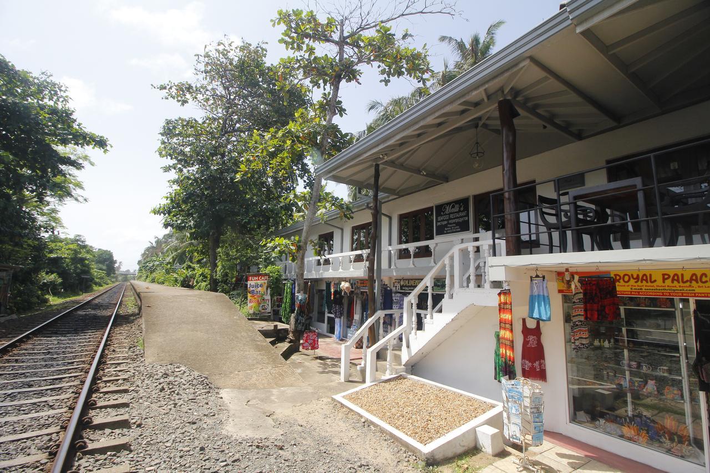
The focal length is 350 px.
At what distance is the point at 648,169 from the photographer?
19.9 feet

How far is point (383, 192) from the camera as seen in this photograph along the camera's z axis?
11.1 metres

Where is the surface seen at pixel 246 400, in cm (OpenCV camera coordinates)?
(-197, 298, 627)

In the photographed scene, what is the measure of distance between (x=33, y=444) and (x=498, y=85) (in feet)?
27.4

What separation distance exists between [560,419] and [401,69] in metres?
11.0

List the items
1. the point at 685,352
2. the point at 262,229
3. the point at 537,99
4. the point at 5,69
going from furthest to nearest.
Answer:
the point at 262,229 → the point at 5,69 → the point at 537,99 → the point at 685,352

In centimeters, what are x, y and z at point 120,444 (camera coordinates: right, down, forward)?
(-294, 261, 433)

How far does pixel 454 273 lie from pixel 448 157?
384 cm

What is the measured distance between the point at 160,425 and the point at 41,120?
54.0ft

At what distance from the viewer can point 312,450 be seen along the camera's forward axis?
15.0 feet

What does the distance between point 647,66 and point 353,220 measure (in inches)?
418

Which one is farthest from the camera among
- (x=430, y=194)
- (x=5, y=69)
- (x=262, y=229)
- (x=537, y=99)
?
(x=262, y=229)

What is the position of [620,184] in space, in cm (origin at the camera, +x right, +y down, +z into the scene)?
(318, -63, 414)

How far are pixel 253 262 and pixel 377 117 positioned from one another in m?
14.2

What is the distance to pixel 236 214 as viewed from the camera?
22.0 meters

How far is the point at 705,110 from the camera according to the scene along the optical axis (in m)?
5.43

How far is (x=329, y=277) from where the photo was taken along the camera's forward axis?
1426cm

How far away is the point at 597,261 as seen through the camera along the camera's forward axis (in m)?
4.21

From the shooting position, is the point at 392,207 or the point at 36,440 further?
the point at 392,207

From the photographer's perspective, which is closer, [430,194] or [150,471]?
[150,471]

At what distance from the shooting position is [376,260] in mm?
10867

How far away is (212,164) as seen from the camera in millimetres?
21469

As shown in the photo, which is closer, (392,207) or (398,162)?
(398,162)
